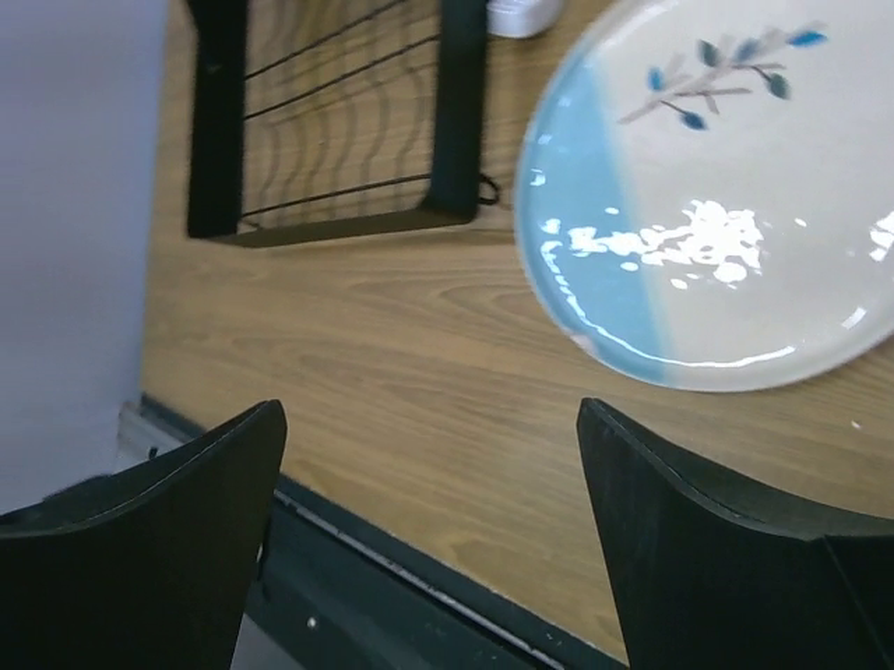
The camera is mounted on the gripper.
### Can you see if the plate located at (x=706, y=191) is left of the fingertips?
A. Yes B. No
B

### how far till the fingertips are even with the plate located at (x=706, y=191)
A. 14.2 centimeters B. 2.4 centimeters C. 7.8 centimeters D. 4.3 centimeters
A

